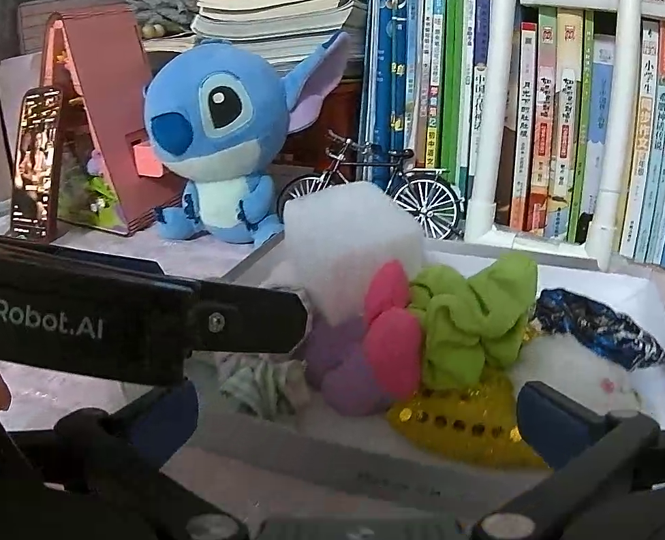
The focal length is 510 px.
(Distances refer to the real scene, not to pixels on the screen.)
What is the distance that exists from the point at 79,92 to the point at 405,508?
1.550ft

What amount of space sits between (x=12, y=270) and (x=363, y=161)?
1.458ft

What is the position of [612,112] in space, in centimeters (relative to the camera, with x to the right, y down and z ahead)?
(21.7, -12.3, 34.0)

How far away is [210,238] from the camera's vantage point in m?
0.48

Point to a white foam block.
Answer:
[355, 241]

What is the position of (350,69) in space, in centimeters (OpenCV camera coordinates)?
(1.6, -18.9, 45.6)

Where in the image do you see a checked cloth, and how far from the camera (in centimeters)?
[259, 381], 23.5 centimeters

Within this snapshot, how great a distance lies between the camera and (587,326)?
0.22 m

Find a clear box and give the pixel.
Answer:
[650, 295]

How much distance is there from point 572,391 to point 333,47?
334 mm

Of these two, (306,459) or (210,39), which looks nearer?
(306,459)

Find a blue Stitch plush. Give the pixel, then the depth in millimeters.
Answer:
(225, 145), 398 millimeters

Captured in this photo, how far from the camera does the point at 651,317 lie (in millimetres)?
300

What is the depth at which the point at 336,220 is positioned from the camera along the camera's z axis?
0.864 ft

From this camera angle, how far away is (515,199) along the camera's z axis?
18.28 inches

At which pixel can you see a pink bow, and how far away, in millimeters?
(392, 334), 214 millimeters

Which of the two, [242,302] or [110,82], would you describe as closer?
[242,302]

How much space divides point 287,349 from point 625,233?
401mm

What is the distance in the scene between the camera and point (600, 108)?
15.75 inches

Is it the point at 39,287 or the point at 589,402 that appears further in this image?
the point at 589,402

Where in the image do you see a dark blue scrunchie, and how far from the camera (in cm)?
(593, 326), 21.7 cm

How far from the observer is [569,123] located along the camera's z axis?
0.41m

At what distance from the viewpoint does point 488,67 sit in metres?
0.39
